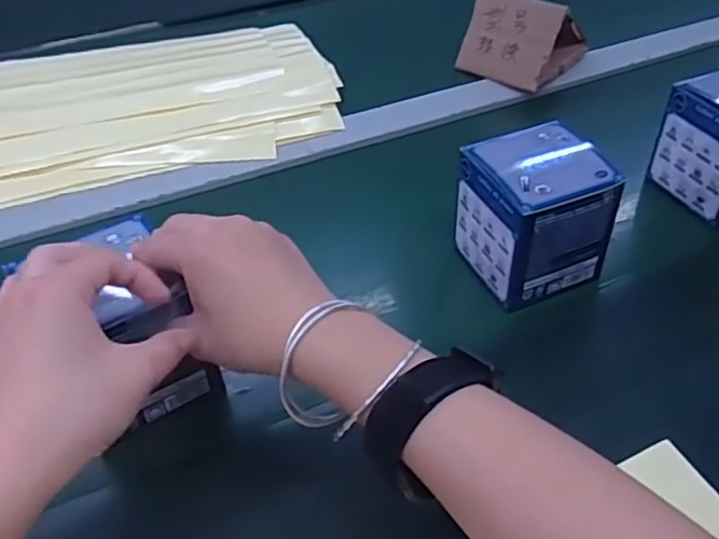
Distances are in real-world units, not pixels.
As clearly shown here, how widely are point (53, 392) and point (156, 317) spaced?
101mm

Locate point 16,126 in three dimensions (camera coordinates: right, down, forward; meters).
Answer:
(-0.311, -0.130, 0.649)

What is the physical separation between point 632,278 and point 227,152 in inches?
15.08

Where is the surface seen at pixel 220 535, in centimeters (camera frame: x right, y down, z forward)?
(-8.2, 15.8, 41.6)

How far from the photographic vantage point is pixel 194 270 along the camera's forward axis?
332 millimetres

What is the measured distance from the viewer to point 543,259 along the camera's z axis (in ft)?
1.50

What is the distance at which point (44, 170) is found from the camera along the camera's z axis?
0.60 metres

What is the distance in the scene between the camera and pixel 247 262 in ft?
1.08

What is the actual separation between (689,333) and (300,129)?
408 mm

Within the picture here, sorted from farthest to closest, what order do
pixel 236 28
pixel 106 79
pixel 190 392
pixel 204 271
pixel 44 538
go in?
pixel 236 28, pixel 106 79, pixel 190 392, pixel 44 538, pixel 204 271

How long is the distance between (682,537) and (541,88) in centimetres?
52.7

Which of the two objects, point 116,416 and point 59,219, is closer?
point 116,416

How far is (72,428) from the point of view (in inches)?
10.02

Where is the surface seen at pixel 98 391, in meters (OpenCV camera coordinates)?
(-0.098, 0.046, 0.266)

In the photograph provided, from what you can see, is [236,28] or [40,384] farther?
[236,28]

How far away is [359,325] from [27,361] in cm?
13.4

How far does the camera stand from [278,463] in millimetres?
435

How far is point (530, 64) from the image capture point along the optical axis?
668mm

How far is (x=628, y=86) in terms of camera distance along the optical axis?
790 millimetres

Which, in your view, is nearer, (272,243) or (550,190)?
(272,243)

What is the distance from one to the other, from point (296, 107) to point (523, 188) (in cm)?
29.2

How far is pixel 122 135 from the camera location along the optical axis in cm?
63.2

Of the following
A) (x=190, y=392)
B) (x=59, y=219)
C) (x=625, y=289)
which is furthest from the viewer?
(x=625, y=289)
